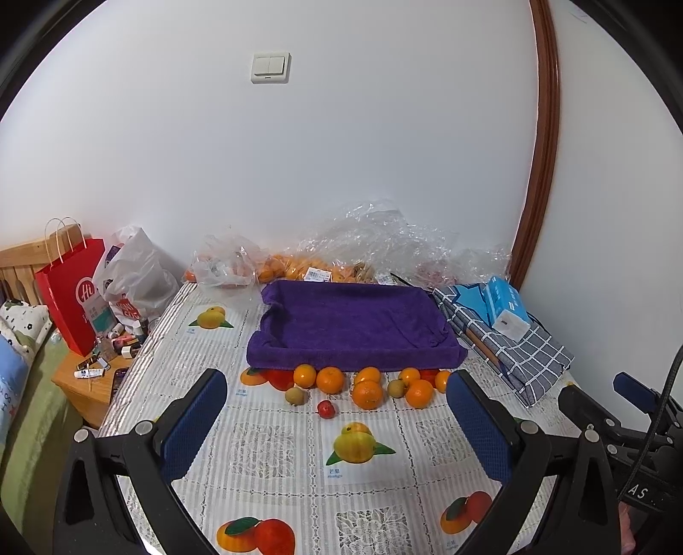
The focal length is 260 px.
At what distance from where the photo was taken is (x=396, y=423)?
32.7cm

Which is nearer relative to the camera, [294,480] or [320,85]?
[294,480]

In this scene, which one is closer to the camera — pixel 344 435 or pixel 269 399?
pixel 344 435

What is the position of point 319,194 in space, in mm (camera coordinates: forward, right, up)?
(616, -44, 251)

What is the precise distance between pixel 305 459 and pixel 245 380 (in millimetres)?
152

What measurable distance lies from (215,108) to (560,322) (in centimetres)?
110.0

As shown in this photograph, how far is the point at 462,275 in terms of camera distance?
0.675 m

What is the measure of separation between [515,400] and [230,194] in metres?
0.771

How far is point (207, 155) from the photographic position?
0.528 m

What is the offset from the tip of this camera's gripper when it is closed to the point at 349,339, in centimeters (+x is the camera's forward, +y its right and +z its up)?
(33.2, 2.2, -4.1)

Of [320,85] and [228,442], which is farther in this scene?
[320,85]

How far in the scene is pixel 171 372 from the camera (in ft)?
1.120

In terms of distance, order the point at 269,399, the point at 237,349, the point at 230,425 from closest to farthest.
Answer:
the point at 230,425
the point at 269,399
the point at 237,349

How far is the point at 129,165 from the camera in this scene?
1.616 feet

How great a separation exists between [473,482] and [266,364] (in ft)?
1.122

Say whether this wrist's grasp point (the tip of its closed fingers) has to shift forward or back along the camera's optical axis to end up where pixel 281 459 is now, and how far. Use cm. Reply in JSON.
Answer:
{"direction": "forward", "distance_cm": 13.1}

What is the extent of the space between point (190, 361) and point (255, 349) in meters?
0.119

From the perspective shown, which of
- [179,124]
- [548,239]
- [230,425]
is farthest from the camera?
[548,239]

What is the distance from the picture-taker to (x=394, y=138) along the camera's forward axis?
0.553 metres

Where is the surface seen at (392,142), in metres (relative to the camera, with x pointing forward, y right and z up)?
(0.558, 0.138, 0.379)

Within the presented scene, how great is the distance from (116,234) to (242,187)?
18.18 inches

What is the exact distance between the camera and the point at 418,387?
34.4 cm

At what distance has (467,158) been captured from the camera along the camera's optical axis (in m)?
0.581

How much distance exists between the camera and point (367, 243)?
653 mm

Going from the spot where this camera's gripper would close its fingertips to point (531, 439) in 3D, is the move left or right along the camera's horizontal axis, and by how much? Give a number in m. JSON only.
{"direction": "right", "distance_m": 0.061}

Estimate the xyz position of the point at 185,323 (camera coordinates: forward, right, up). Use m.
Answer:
(0.439, -0.290, -0.052)

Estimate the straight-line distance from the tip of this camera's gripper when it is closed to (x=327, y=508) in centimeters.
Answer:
21.3
